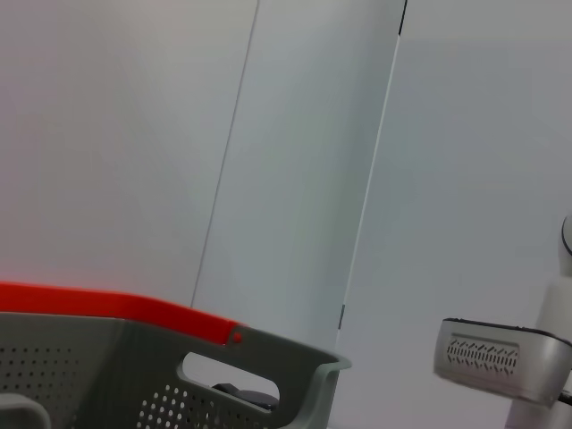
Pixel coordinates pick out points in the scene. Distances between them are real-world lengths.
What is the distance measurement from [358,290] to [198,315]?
0.483 meters

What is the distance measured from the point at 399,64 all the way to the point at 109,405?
74.9 cm

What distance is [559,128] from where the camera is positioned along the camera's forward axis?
847 millimetres

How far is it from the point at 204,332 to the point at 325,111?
43.2 cm

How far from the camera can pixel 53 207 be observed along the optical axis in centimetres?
46.3

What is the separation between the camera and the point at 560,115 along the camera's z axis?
0.849 meters

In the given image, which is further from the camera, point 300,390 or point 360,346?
point 360,346

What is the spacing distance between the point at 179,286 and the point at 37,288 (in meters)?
0.176

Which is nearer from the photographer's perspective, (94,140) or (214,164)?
(94,140)

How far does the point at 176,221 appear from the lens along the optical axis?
588 millimetres

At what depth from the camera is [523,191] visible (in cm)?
85.5

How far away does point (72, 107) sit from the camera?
18.28 inches

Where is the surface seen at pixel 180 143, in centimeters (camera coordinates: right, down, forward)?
(-10.6, -7.9, 57.4)

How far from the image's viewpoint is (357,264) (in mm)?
955

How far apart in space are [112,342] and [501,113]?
2.291ft

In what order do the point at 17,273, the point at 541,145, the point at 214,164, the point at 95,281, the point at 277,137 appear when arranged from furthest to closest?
the point at 541,145
the point at 277,137
the point at 214,164
the point at 95,281
the point at 17,273

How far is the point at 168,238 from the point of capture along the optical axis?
0.581 metres

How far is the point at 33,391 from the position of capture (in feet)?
1.518

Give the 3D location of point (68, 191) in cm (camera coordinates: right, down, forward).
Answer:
(-18.3, -2.3, 47.3)

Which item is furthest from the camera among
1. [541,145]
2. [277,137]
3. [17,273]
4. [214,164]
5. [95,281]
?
[541,145]

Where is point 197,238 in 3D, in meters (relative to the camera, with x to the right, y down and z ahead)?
(-0.095, 0.023, 0.619)

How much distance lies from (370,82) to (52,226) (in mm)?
622

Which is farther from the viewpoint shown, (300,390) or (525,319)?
(525,319)
